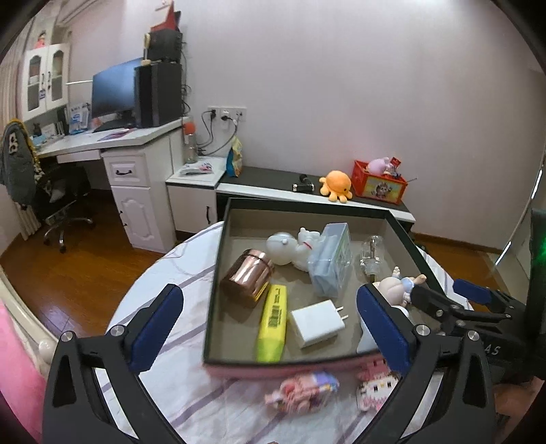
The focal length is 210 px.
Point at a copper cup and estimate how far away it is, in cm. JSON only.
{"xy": [245, 282], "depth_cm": 20.3}
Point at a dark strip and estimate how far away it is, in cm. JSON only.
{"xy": [218, 392], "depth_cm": 14.6}
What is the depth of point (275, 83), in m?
1.027
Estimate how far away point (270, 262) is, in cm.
23.5
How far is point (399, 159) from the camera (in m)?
1.196
